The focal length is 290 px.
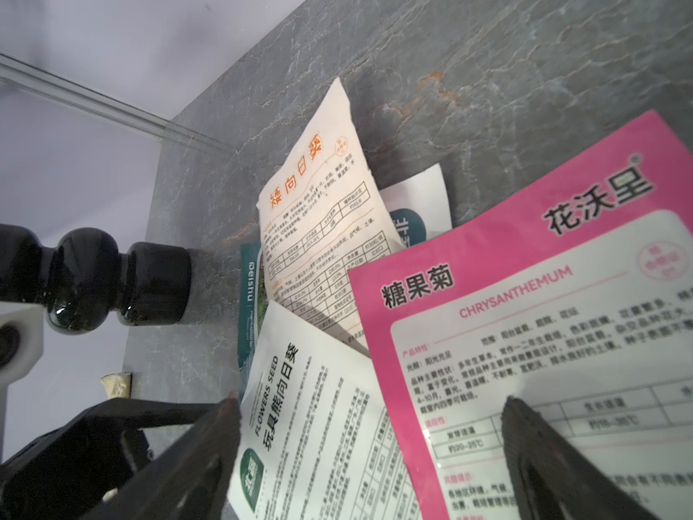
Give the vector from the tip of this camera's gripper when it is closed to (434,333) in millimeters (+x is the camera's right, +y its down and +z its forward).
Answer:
(25, -23, 10)

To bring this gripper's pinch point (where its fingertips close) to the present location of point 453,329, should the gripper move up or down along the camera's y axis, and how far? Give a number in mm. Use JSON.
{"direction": "up", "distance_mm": 25}

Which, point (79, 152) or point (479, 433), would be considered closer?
point (479, 433)

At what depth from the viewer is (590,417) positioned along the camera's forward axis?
7.3 cm

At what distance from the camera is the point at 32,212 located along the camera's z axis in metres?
0.535

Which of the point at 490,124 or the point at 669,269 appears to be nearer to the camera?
the point at 669,269

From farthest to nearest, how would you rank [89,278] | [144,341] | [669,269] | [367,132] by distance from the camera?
[144,341] > [89,278] > [367,132] > [669,269]

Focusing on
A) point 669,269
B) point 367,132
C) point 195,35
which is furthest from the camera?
point 195,35

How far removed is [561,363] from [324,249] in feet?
0.364

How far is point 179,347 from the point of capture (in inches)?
13.89

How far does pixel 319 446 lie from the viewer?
139 millimetres

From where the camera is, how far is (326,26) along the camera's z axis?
0.204 m

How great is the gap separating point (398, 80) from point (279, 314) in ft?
0.447

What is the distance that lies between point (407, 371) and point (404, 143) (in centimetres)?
9.7

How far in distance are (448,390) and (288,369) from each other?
9.1cm

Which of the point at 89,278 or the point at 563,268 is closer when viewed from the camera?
the point at 563,268

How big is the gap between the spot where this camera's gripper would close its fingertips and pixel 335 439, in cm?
4.8

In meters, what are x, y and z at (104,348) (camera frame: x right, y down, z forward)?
(-0.469, 0.159, 0.611)

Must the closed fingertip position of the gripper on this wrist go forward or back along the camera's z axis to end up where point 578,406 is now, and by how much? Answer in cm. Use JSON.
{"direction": "back", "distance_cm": 2.1}

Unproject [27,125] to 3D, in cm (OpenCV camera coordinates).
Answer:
(-52.8, -21.0, 52.3)

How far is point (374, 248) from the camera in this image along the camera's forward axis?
0.431 ft

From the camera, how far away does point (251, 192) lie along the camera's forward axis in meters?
0.260

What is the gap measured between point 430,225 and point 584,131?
0.057 m

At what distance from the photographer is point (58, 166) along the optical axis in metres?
0.548

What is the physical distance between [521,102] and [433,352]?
9.1 centimetres

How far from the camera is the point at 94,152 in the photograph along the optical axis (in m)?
0.575

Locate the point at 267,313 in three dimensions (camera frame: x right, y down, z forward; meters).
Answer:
(-0.048, 0.031, 0.185)
